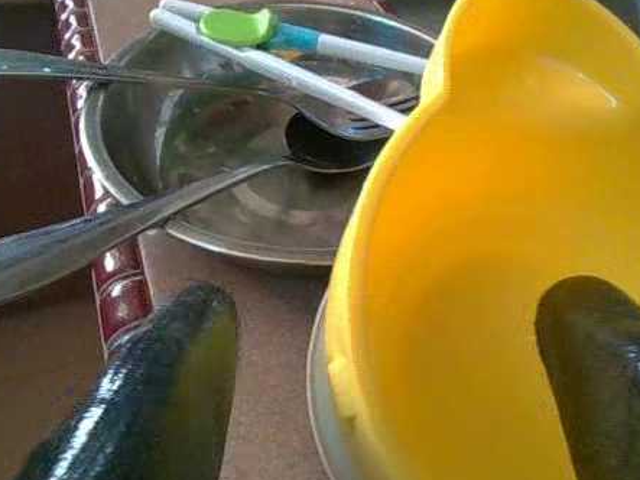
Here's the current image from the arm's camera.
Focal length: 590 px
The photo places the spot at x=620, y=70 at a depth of 5.3 inches.
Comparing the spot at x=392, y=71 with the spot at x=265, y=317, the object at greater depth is the spot at x=392, y=71.
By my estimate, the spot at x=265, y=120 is 9.3 inches from the camera.
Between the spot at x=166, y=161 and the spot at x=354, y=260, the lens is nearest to the spot at x=354, y=260.
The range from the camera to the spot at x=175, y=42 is 8.9 inches.
